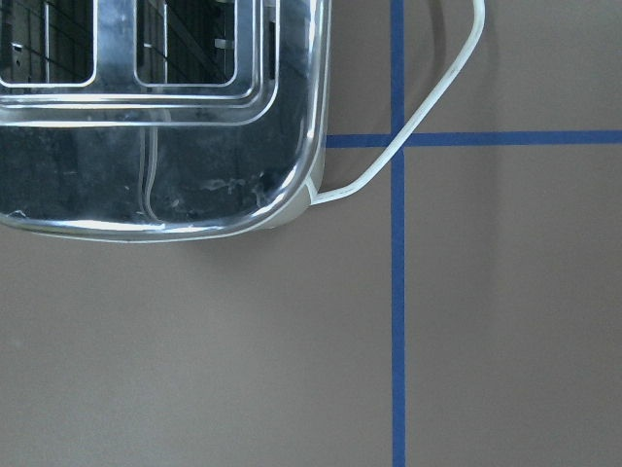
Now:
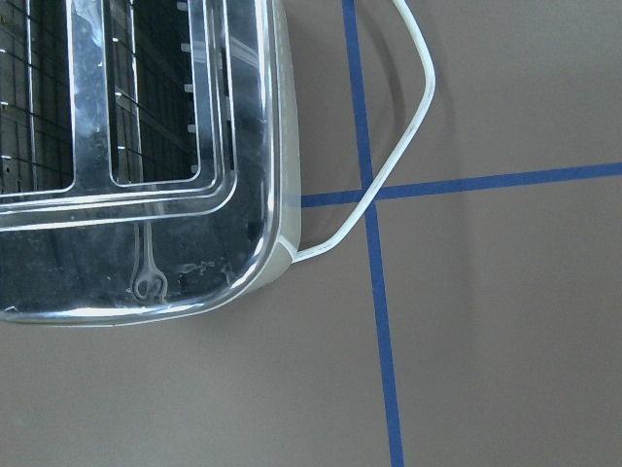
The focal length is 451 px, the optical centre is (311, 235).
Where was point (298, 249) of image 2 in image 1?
[318, 191]
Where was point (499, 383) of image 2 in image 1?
[510, 347]
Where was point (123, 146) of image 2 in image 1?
[149, 44]
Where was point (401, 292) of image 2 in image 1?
[421, 245]
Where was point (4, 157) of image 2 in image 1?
[14, 45]
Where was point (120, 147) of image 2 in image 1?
[145, 44]
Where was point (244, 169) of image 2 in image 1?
[286, 78]
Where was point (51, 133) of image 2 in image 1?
[66, 29]
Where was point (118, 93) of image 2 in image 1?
out of view
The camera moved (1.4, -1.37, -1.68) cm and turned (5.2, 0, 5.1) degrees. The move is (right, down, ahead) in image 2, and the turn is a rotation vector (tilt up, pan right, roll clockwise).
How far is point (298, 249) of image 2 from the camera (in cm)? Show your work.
Match in image 1: (318, 191)
Lens distortion: small
With the camera's turn undone = (318, 191) rotated by (-5.2, 0, -5.1) degrees = (316, 232)
Shift in x = 316 - 298 = 18 px
Pixels from centre = 316 - 311 = 5 px
Depth = (focal length * move right - pixels from centre * move ahead) / shift = (451 * 1.4 - 5 * (-1.68)) / 18 = (631.4 - (-8.4)) / 18 = 639.8 / 18 = 35.5 cm
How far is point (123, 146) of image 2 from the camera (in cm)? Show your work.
Match in image 1: (149, 44)
Lens distortion: small
With the camera's turn undone = (149, 44) rotated by (-5.2, 0, -5.1) degrees = (140, 105)
Shift in y = 105 - 146 = -41 px
Pixels from centre = 105 - 235 = -130 px
Depth = (focal length * move down - pixels from centre * move ahead) / shift = (451 * (-1.37) - (-130) * (-1.68)) / (-41) = (-617.87 - 218.4) / (-41) = -836.27 / (-41) = 20.4 cm
